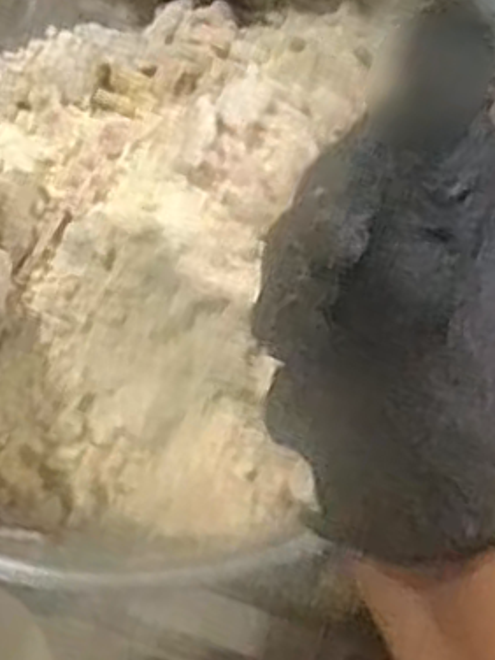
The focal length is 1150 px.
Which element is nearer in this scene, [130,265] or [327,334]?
[327,334]

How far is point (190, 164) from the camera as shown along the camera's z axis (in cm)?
41.2

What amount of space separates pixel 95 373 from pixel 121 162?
80 millimetres

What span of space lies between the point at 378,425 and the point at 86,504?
0.601ft

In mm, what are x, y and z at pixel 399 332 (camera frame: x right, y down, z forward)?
(35, 0, 269)

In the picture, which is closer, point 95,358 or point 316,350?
point 316,350

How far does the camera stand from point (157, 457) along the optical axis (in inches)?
16.74

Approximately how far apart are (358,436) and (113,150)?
0.200 meters

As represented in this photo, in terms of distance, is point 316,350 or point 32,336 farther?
point 32,336

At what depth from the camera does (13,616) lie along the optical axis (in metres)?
1.188

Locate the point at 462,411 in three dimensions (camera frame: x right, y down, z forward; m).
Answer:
(0.047, 0.017, 0.259)

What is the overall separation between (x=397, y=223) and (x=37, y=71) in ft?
0.960

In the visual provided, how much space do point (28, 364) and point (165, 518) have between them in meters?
0.074

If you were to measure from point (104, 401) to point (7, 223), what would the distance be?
0.242ft

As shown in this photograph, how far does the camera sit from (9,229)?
420 millimetres

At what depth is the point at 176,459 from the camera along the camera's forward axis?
423 mm

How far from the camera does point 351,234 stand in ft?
0.891

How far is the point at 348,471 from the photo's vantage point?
0.920ft

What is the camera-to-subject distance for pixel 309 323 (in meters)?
0.289

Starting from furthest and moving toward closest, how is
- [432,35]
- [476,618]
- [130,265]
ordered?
[130,265] → [432,35] → [476,618]

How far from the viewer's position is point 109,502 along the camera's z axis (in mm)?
428

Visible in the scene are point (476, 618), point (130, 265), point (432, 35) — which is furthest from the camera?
point (130, 265)

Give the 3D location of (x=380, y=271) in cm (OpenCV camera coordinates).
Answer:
(3.1, -1.4, 27.3)
